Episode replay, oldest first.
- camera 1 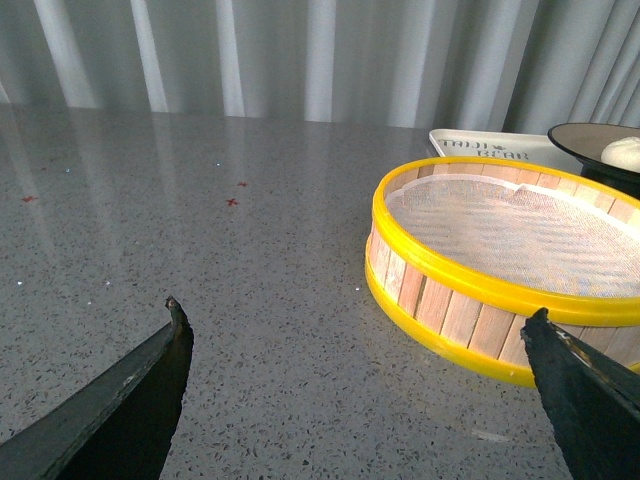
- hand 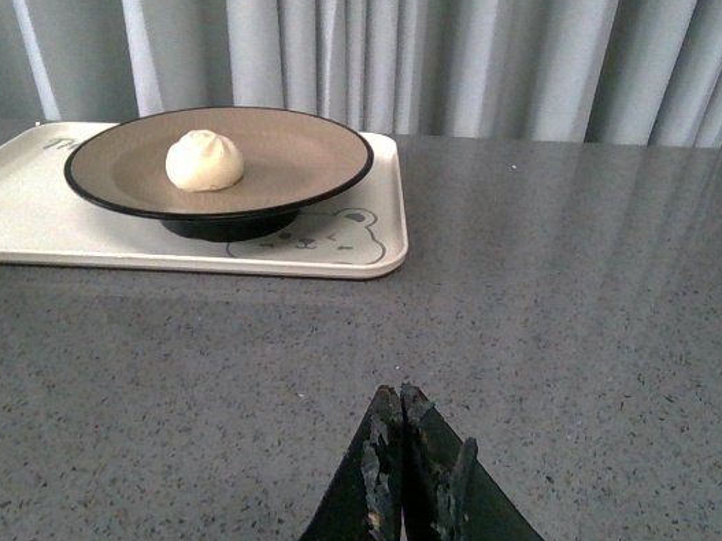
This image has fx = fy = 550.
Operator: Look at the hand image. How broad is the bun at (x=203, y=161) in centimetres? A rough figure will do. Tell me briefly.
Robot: About 6 centimeters.
